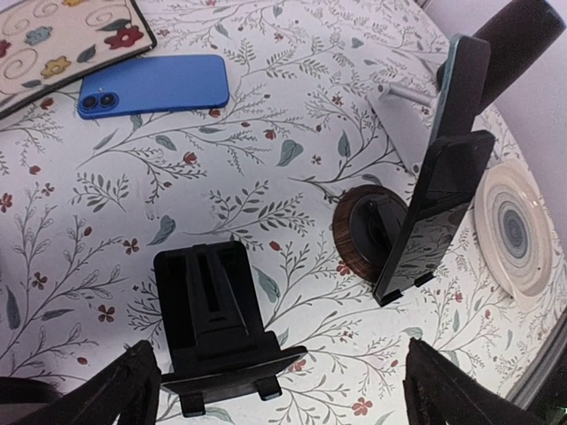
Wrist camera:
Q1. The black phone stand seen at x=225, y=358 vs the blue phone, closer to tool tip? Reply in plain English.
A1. Closest is the black phone stand.

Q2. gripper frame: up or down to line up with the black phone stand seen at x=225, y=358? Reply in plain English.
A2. Move the gripper down.

